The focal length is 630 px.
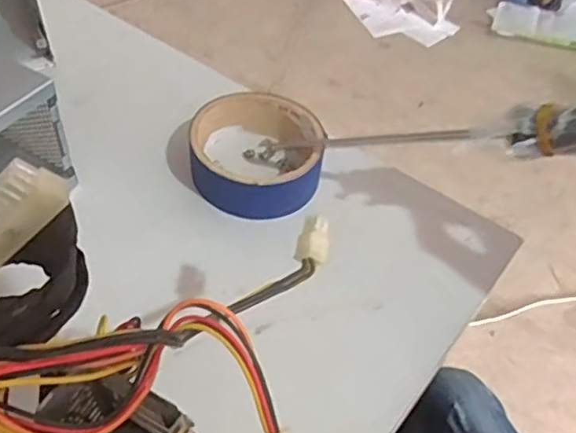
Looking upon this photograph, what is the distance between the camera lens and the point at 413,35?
79.14 inches

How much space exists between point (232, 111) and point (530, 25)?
183.0 cm

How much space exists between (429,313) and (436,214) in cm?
7.4

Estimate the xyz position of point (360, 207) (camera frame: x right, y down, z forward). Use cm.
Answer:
(4.7, -0.6, 42.1)

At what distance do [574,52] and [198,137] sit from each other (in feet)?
5.868

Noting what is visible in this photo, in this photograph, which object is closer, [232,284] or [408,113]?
[232,284]

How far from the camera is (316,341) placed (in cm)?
36.0

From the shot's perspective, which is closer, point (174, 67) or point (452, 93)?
point (174, 67)

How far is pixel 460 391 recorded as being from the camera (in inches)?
23.14

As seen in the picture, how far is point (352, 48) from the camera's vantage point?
1864 mm

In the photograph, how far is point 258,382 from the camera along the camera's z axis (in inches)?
7.99

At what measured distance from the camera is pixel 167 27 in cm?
196.7

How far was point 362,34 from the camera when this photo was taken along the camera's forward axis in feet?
6.261

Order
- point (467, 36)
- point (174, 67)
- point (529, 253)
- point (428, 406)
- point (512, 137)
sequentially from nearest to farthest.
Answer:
point (512, 137) < point (174, 67) < point (428, 406) < point (529, 253) < point (467, 36)

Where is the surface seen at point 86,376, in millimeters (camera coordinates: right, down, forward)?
(-61, 49, 185)

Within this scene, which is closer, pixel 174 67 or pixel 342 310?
pixel 342 310

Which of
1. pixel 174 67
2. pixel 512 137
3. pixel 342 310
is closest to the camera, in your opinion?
pixel 512 137

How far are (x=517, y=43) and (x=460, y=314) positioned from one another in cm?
174.6

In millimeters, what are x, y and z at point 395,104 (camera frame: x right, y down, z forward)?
(289, -301, 1750)

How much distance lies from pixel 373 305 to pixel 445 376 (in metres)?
0.262

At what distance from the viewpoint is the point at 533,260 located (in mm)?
1398

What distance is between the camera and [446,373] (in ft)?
1.990

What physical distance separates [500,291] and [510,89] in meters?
0.721
